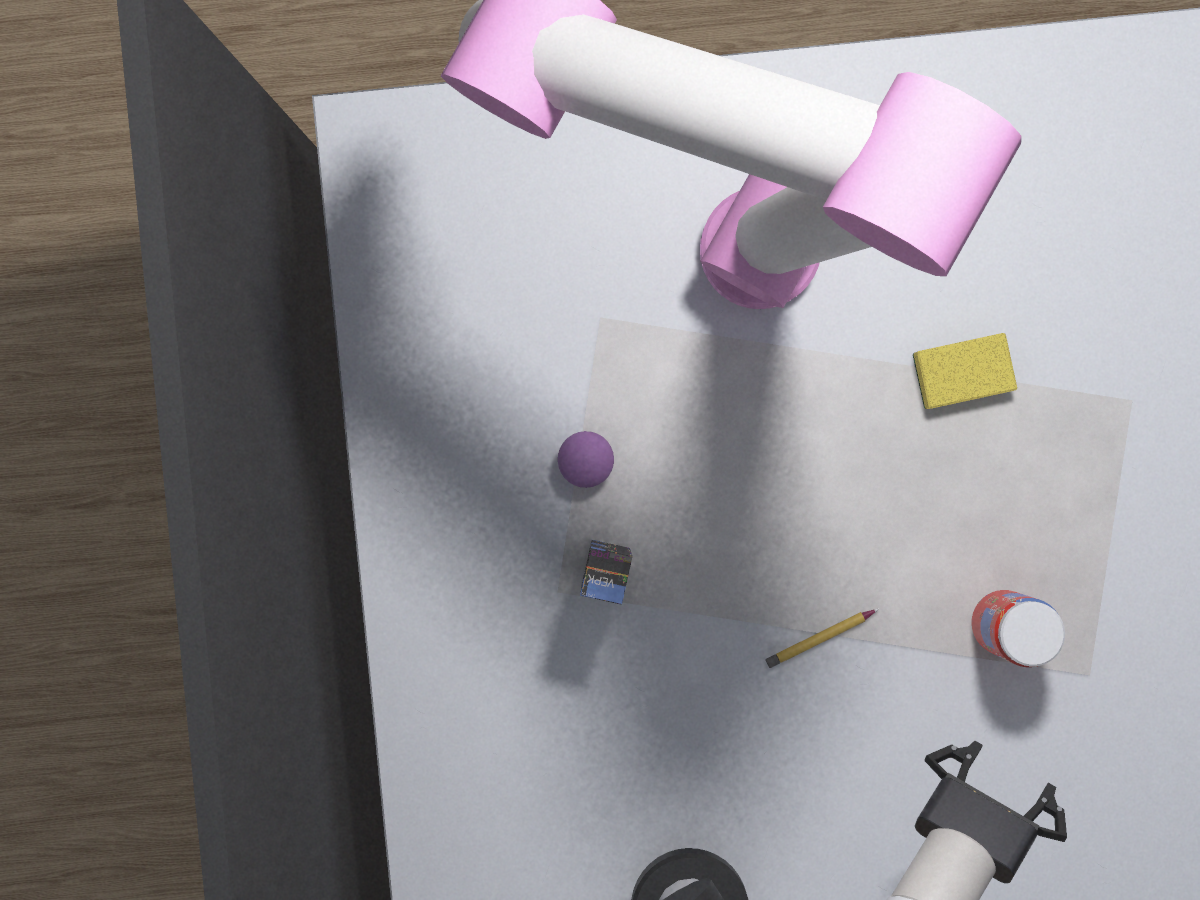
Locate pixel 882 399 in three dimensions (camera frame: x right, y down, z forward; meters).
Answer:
(0.286, -0.051, 2.138)

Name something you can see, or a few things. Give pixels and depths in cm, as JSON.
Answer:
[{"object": "pen", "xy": [819, 638], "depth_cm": 212.6}, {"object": "box", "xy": [606, 572], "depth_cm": 195.0}]

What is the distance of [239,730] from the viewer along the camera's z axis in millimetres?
1654

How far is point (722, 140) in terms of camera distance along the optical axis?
4.669 feet

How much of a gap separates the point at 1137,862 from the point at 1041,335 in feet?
1.781

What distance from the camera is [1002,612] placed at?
2.007 meters

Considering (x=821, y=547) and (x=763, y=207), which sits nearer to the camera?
(x=763, y=207)

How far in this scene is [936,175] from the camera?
52.37 inches

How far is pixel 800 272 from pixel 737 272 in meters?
0.070

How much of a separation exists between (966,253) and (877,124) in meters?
0.806

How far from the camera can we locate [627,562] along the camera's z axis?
195.0 centimetres

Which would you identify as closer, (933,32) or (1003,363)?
(1003,363)

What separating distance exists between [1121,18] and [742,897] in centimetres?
96.6

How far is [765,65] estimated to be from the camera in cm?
214.2

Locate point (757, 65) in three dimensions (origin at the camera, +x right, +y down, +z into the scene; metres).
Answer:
(0.160, -0.390, 2.142)

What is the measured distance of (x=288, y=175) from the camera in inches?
88.93

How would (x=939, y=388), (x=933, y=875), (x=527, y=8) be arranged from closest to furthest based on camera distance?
1. (x=527, y=8)
2. (x=933, y=875)
3. (x=939, y=388)

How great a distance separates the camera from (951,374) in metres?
2.104
